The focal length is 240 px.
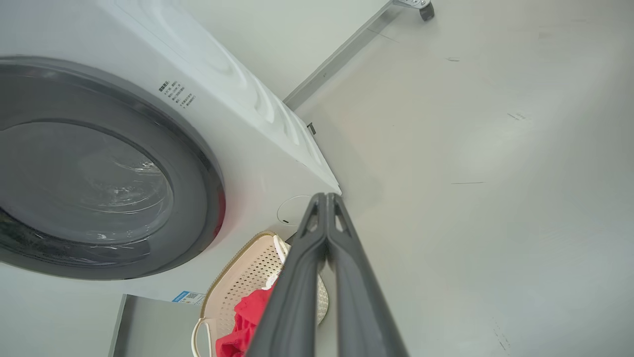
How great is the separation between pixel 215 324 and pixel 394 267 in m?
0.39

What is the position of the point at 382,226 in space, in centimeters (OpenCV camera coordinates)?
(15.0, 11.2, 54.7)

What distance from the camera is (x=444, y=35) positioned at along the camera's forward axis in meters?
0.77

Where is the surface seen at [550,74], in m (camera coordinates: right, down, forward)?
(0.480, -0.208, 0.478)

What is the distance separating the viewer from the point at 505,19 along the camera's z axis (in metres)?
0.64

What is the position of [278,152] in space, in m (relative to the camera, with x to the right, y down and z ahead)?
(-0.073, -0.047, 0.474)

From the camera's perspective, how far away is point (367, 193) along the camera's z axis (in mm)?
628

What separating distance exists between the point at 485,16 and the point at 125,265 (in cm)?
111.9

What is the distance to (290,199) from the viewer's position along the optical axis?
1.863 feet

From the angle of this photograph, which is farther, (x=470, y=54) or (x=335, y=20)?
(x=335, y=20)

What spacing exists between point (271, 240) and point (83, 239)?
37.4cm

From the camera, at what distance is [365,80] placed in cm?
91.5

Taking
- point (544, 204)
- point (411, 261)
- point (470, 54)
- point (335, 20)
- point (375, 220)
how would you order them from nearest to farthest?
point (544, 204)
point (411, 261)
point (375, 220)
point (470, 54)
point (335, 20)

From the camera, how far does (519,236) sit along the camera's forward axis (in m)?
0.38

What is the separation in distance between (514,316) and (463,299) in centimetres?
6.7

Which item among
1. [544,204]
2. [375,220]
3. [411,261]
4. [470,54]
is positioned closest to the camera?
[544,204]

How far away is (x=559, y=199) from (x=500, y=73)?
13.51 inches

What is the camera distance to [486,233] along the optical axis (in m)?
0.41

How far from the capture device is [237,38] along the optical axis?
0.82 metres

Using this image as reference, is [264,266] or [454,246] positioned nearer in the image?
[454,246]

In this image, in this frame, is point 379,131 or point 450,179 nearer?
point 450,179

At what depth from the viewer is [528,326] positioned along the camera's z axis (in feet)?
1.03

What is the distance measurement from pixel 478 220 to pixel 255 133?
0.42 m
